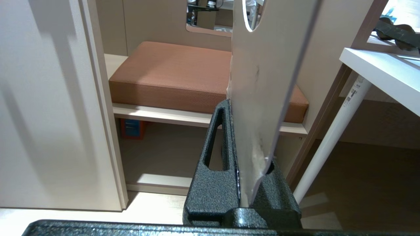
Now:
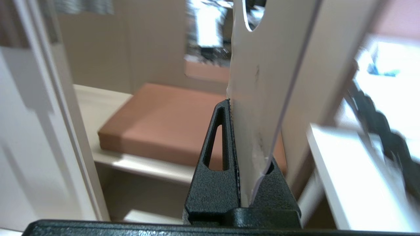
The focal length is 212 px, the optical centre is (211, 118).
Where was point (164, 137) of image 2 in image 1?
[183, 82]
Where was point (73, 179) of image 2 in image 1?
[90, 128]
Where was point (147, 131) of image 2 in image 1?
[164, 78]
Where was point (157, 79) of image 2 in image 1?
[156, 36]
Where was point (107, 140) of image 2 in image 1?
[121, 89]
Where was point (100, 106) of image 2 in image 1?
hidden
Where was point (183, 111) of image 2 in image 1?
[194, 62]
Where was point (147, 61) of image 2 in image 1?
[145, 15]
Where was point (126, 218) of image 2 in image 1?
[139, 181]
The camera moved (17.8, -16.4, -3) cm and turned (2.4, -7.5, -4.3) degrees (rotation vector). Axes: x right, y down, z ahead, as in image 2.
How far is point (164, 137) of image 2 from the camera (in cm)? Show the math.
Same point in image 1: (183, 82)
Lens distortion: small
Corrected for the turn = (183, 82) rotated by (-2.4, 7.5, 4.3) degrees = (213, 90)
Parallax in x = 213 - 164 = 49 px
Pixels from centre = 213 - 211 = 2 px
Depth = (focal length · move right - pixels from centre · move ahead) / parallax = (212 · 17.8 - 2 · (-3)) / 49 = (3773.6 - (-6)) / 49 = 3779.6 / 49 = 77.1 cm
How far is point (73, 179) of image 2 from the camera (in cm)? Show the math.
Same point in image 1: (90, 128)
Lens distortion: small
Corrected for the turn = (90, 128) rotated by (-2.4, 7.5, 4.3) degrees = (124, 128)
Parallax in x = 124 - 73 = 51 px
Pixels from centre = 124 - 211 = -87 px
Depth = (focal length · move right - pixels from centre · move ahead) / parallax = (212 · 17.8 - (-87) · (-3)) / 51 = (3773.6 - 261) / 51 = 3512.6 / 51 = 68.9 cm
